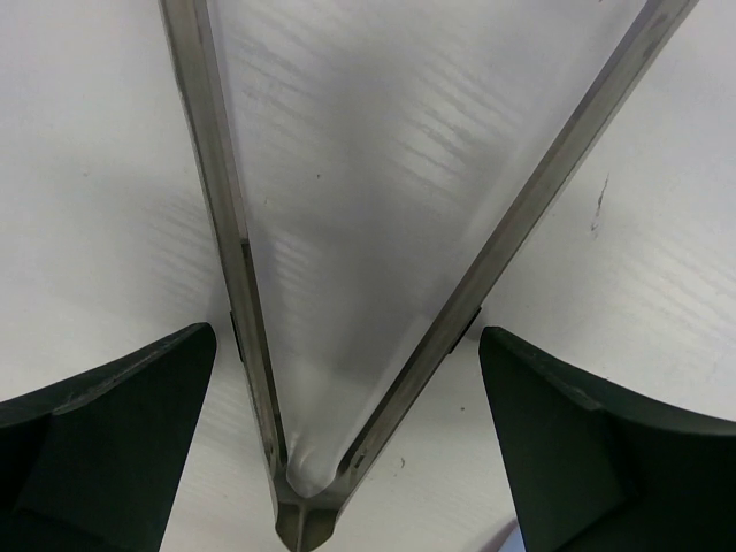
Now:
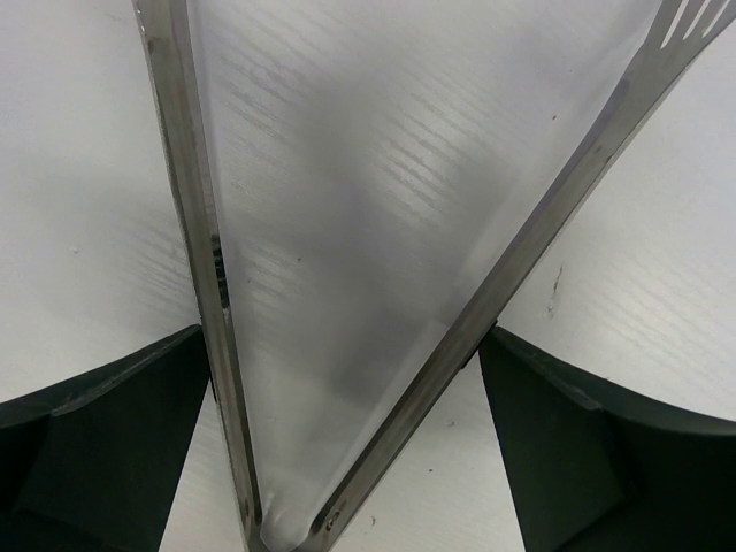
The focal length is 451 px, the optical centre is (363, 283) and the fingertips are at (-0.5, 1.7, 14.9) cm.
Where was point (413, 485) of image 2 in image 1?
[443, 426]
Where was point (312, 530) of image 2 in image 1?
[339, 472]
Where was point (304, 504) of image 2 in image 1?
[330, 444]
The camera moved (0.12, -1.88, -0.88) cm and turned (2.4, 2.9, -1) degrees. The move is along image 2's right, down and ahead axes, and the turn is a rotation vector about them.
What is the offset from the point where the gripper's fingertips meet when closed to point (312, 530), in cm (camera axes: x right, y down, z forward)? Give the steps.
Match in image 1: (339, 472)
Lens distortion: small
Without the rotation = (339, 472) rotated by (-2.4, -2.9, 1) degrees = (312, 495)
Shift in y = 495 - 530 = -35 px
Pixels from centre = 495 - 283 = 212 px
Depth = (focal length * move down - pixels from centre * move ahead) / shift = (451 * (-1.88) - 212 * (-0.88)) / (-35) = (-847.88 - (-186.56)) / (-35) = -661.32 / (-35) = 18.9 cm
Right of the camera: about -2.2 cm
Down from the camera: about 10.5 cm
From the fingertips = (right, down, depth) - fingertips = (-2.2, 10.5, 18.9) - (-0.5, 1.7, 14.9) = (-1.7, 8.8, 4.0) cm
Between the fingers? no
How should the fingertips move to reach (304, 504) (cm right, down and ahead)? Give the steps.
Match in image 1: (330, 444)
Lens distortion: small
Without the rotation = (330, 444) rotated by (-2.4, -2.9, 1) degrees = (303, 466)
Shift in y = 466 - 504 = -38 px
Pixels from centre = 466 - 283 = 183 px
Depth = (focal length * move down - pixels from centre * move ahead) / shift = (451 * (-1.88) - 183 * (-0.88)) / (-38) = (-847.88 - (-161.04)) / (-38) = -686.84 / (-38) = 18.1 cm
Right of the camera = (x - centre x) * depth / focal length = (304 - 363) * 18.1 / 451 = -2.4 cm
Down from the camera = (y - centre y) * depth / focal length = (504 - 283) * 18.1 / 451 = 8.9 cm
From the fingertips = (right, down, depth) - fingertips = (-2.4, 8.9, 18.1) - (-0.5, 1.7, 14.9) = (-1.9, 7.2, 3.2) cm
Between the fingers? no
